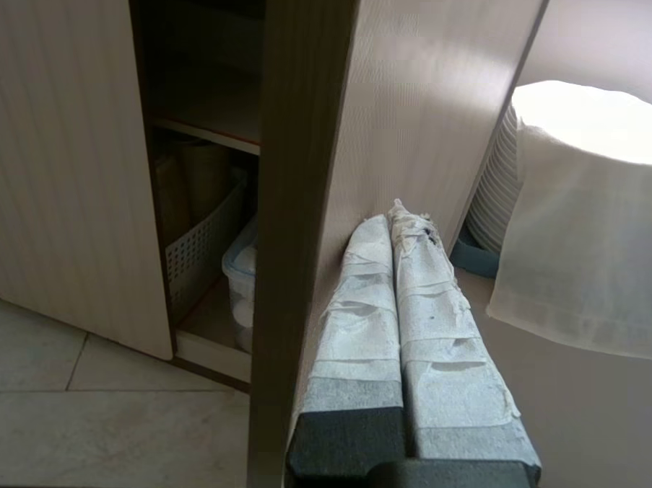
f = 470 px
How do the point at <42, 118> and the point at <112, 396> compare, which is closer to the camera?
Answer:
the point at <42, 118>
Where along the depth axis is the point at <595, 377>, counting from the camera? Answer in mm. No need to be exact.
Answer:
637 millimeters
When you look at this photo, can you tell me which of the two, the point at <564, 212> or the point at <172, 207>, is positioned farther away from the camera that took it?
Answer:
the point at <172, 207>
